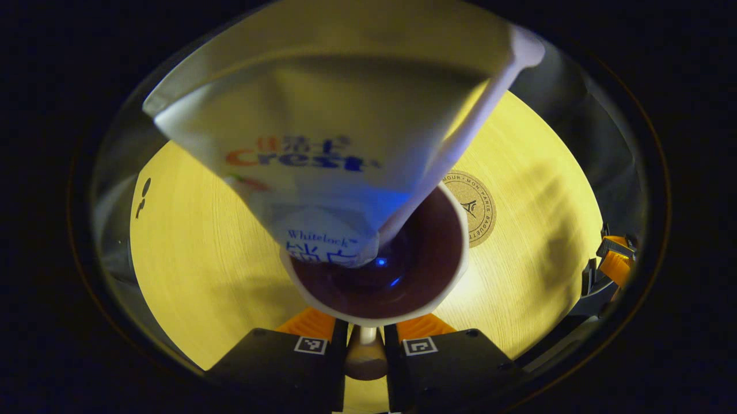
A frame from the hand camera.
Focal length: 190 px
I need the depth offset of point (464, 184) relative to point (288, 267), please. Report lengths in m. 0.120
I need the depth offset of point (499, 317) relative to point (375, 320), please. Report lengths in m. 0.074
I need the depth offset of point (497, 150) relative to point (457, 273), please. Report lengths in m. 0.135
Any idea how far point (457, 273) is from point (375, 320) in m? 0.041
Where along the depth axis is point (487, 267), counting from the camera in m? 0.158
Kindly provide the distance between point (487, 267) and point (288, 267). Report lengths in m. 0.188
